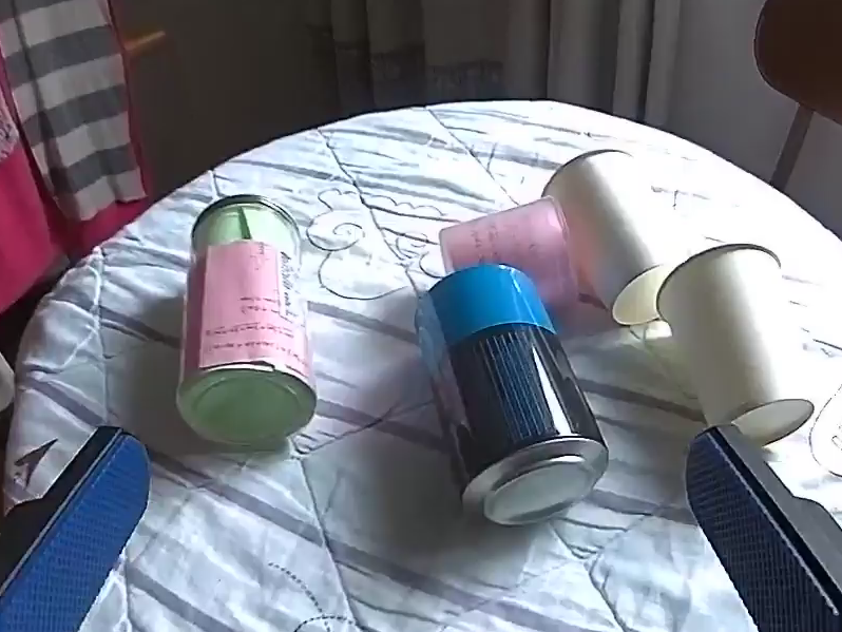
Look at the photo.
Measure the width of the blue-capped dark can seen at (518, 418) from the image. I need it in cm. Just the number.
5.8
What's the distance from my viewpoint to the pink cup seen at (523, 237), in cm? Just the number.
33.3
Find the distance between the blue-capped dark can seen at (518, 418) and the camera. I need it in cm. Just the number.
24.1
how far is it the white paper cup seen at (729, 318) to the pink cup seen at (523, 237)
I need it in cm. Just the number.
11.4
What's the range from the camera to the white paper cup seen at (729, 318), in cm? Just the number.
27.3
